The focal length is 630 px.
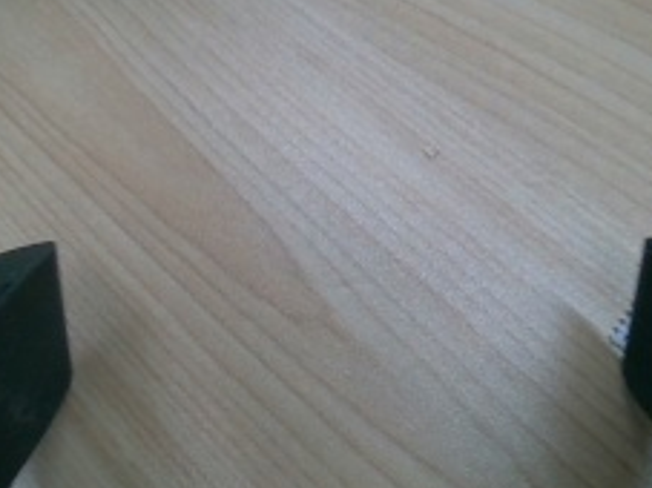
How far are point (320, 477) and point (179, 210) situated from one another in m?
0.05

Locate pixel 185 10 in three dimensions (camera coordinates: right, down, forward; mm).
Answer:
(-30, -50, 130)

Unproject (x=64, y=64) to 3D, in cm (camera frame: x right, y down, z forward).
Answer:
(-5.3, -3.6, 12.2)

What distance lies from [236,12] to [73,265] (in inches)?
2.51

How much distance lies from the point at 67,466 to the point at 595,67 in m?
0.12

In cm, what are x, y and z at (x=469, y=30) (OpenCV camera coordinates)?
(3.0, -4.5, 13.1)

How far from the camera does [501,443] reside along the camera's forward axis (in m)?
0.10

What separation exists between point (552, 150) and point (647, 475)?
57 millimetres

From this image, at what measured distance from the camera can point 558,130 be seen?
12.1cm

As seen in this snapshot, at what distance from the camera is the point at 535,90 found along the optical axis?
0.12 metres

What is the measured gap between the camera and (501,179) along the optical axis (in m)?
0.12

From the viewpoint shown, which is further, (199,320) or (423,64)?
(423,64)

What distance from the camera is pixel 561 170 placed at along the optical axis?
0.12 meters

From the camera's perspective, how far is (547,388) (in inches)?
3.89

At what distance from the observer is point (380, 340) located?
10.1 cm

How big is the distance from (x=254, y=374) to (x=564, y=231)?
59 millimetres

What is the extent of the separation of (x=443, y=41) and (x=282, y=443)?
86mm

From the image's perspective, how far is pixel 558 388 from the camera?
9.9 centimetres

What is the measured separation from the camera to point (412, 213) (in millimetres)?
111

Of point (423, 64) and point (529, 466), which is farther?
point (423, 64)
